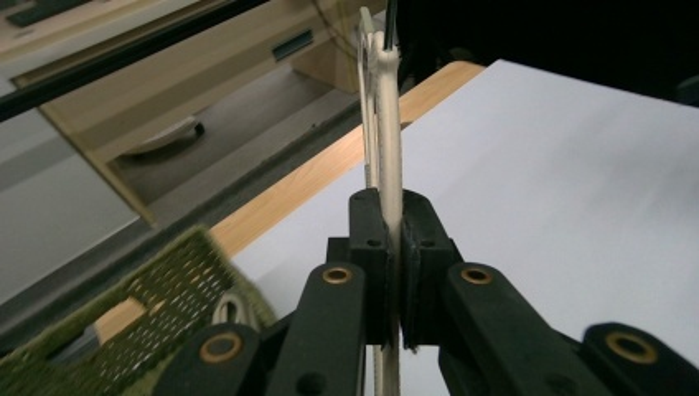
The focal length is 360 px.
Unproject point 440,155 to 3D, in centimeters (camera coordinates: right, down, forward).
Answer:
(13.7, -6.3, 54.0)

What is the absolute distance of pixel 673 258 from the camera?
0.367m

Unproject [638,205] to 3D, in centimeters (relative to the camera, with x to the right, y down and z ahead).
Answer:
(34.0, 0.9, 41.8)

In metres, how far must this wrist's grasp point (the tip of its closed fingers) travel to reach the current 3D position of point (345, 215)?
0.381

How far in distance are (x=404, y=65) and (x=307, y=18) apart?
0.466m

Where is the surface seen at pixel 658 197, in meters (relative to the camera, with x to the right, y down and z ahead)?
(0.365, -0.001, 0.419)

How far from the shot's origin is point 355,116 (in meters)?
1.751

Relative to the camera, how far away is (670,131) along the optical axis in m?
0.486

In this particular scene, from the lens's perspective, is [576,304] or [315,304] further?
[576,304]

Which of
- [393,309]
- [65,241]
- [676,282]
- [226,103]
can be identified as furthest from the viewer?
[226,103]

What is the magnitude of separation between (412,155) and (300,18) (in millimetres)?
1231

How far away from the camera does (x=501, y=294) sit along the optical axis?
0.219 feet

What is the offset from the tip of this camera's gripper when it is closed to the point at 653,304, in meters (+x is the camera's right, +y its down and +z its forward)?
(0.282, 0.095, 0.227)

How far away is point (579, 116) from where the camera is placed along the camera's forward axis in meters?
0.542

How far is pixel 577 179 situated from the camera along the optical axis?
0.462m

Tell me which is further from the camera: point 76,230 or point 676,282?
point 76,230

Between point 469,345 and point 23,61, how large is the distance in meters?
1.385

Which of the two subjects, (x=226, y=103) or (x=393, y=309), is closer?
(x=393, y=309)

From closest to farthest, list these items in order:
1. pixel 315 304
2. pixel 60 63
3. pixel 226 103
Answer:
1. pixel 315 304
2. pixel 60 63
3. pixel 226 103

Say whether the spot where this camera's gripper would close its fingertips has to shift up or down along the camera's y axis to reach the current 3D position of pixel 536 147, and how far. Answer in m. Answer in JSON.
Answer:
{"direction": "up", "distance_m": 0.080}

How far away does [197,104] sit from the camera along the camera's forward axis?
1410 millimetres

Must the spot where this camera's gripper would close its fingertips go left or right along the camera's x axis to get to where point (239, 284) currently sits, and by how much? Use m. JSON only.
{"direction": "left", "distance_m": 0.103}

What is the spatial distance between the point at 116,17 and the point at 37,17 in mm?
258

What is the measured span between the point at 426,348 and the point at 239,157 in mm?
1505

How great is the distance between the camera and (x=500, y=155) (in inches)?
20.32

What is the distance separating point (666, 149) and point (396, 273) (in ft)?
1.834

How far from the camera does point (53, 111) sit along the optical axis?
3.663 feet
